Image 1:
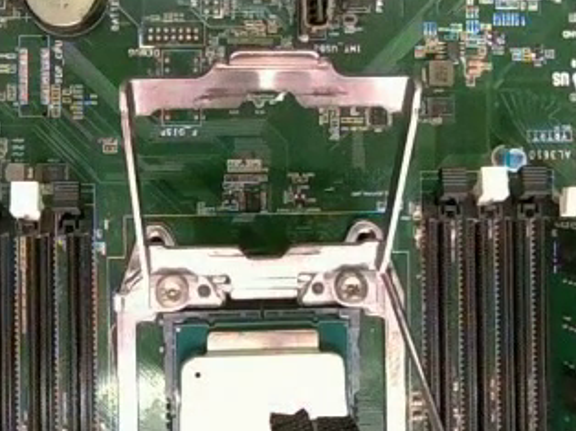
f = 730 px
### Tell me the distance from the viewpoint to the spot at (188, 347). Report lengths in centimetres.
Its depth is about 18.8 centimetres.

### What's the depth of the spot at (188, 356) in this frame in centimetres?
Approximately 18.8 centimetres.

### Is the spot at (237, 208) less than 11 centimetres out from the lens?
No

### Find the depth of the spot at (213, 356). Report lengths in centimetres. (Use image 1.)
Around 18.6 centimetres.

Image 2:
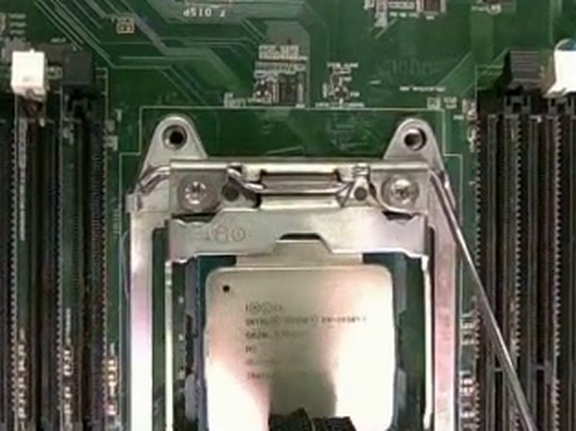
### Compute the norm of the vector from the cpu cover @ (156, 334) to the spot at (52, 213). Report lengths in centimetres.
I get 3.6 centimetres.

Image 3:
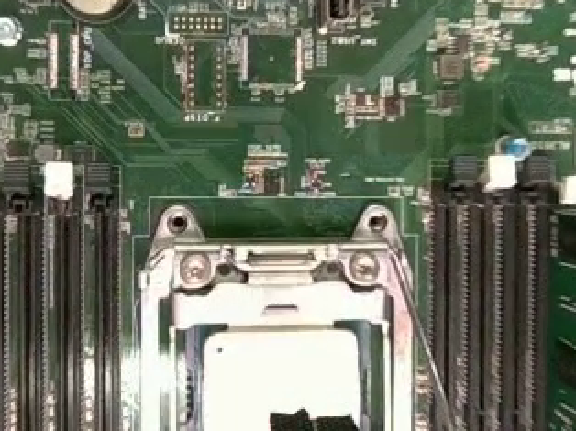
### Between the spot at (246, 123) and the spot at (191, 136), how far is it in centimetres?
Close to 1.6 centimetres.

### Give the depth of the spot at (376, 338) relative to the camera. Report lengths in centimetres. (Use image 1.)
About 19.6 centimetres from the camera.

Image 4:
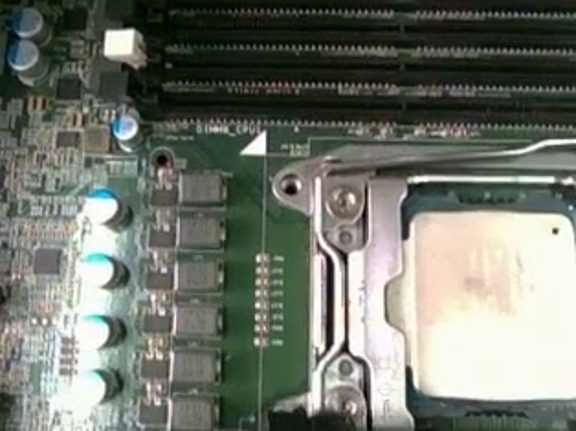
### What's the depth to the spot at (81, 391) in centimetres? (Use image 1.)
It's about 19.0 centimetres away.

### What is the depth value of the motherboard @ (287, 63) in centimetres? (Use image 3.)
20.1 centimetres from the camera.

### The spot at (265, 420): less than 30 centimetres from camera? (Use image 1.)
Yes

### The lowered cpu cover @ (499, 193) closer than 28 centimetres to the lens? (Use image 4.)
Yes

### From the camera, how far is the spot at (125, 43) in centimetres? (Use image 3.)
Somewhere near 19.6 centimetres.

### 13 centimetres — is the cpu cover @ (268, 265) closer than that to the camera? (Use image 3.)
No

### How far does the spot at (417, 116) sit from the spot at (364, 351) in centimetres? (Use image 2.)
roughly 5.6 centimetres

